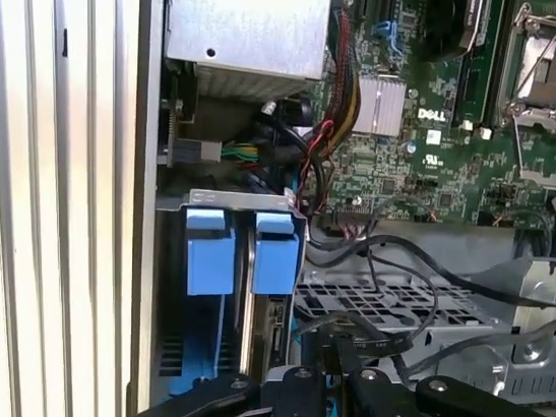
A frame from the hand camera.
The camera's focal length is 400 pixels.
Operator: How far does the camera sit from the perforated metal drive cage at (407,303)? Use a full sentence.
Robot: The perforated metal drive cage at (407,303) lies at roughly 32.1 cm from the camera.
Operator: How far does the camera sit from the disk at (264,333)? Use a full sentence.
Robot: The disk at (264,333) lies at roughly 19.7 cm from the camera.
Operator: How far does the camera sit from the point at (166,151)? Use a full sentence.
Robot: The point at (166,151) lies at roughly 18.1 cm from the camera.
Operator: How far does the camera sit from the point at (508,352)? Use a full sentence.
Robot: The point at (508,352) lies at roughly 29.8 cm from the camera.
